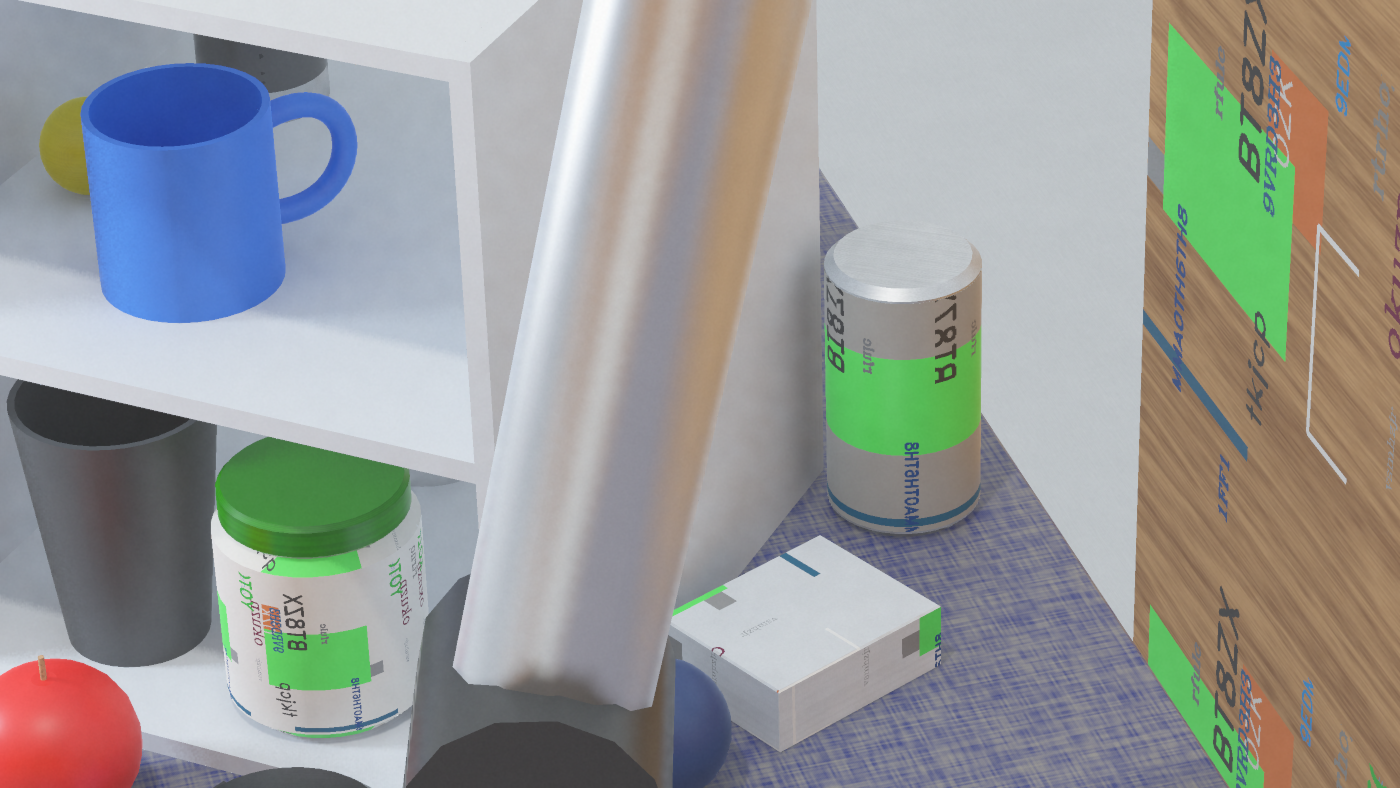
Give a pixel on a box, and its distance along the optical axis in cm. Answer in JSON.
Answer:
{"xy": [807, 640], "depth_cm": 167.7}

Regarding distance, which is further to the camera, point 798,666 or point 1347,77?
point 1347,77

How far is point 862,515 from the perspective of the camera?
1.79 metres

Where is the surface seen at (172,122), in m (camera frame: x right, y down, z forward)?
(-0.207, -0.107, 1.654)

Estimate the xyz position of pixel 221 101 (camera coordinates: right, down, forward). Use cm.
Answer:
(-18.7, -11.4, 164.6)

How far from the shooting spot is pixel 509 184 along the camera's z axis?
1488mm

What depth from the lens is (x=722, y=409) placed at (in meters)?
1.72

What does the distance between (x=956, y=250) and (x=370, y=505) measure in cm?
28.8

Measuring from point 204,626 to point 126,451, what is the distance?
0.11 meters

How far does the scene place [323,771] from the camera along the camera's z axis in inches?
63.12

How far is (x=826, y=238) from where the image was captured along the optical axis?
201.8 cm

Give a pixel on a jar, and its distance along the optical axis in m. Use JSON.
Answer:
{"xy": [318, 587], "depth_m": 1.622}

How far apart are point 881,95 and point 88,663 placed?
6.512 feet

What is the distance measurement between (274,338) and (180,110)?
10.7 centimetres

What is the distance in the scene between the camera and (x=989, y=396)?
10.482ft

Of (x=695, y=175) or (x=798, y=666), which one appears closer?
(x=695, y=175)

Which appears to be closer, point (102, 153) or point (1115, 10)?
point (102, 153)

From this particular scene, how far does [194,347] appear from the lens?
1606 mm

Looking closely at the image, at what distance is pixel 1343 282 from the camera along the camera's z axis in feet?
6.34
